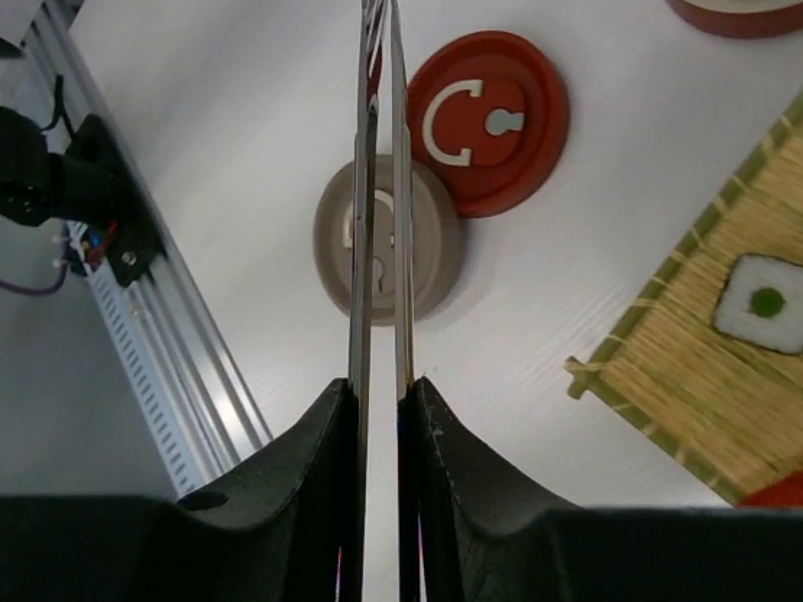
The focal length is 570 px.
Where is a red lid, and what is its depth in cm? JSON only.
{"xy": [486, 99], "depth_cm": 35.5}
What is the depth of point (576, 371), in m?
0.306
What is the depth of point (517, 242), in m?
0.358
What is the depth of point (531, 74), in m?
0.343
